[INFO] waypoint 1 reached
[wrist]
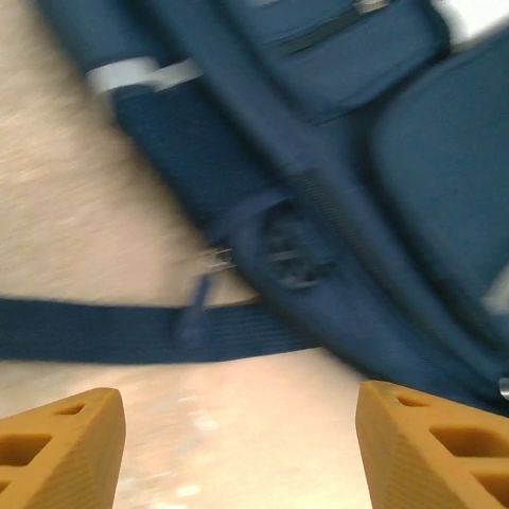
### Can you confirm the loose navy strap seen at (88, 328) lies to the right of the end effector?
no

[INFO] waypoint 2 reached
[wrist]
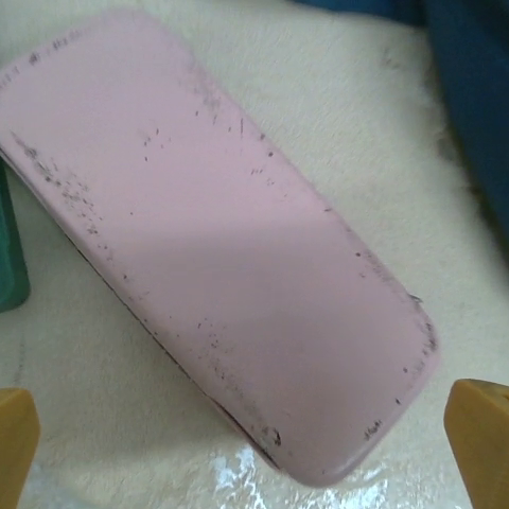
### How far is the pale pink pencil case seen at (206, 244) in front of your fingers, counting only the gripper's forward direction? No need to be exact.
About 43 mm, forward only.

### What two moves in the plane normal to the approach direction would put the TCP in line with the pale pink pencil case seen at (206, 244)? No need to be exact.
Translate 11 mm left and 21 mm up.

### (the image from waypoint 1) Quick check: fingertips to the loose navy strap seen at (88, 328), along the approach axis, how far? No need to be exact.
It's 66 mm.

